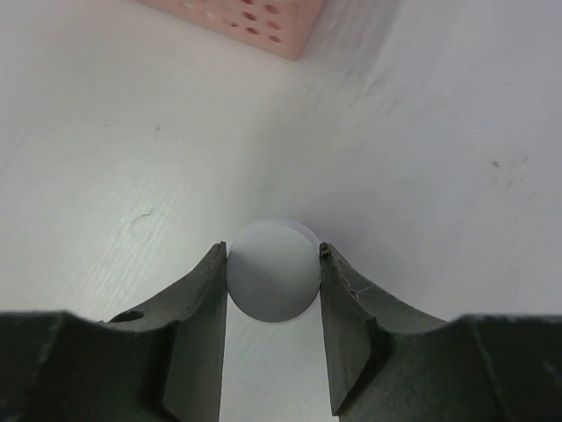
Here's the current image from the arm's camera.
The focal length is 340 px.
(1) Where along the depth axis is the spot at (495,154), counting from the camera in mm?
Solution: In camera coordinates, the spot at (495,154) has a depth of 219 millimetres.
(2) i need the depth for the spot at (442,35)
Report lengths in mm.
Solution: Looking through the camera, the spot at (442,35) is about 223 millimetres away.
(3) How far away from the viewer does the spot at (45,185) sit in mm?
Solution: The depth of the spot at (45,185) is 223 millimetres.
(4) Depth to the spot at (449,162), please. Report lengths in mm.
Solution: In camera coordinates, the spot at (449,162) has a depth of 219 millimetres.
